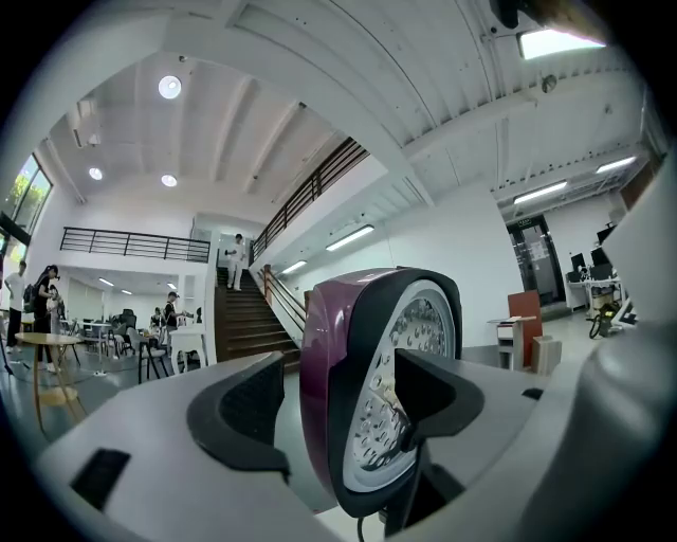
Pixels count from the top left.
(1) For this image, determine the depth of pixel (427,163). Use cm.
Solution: 172.0 centimeters.
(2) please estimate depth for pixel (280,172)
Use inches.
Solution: 213.5 inches.
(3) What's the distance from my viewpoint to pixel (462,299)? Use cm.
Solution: 204.7 centimeters.
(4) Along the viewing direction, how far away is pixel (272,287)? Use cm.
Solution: 399.5 centimeters.
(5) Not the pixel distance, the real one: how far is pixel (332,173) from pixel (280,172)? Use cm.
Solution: 411.5 centimeters.
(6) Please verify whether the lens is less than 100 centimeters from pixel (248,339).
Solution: No.
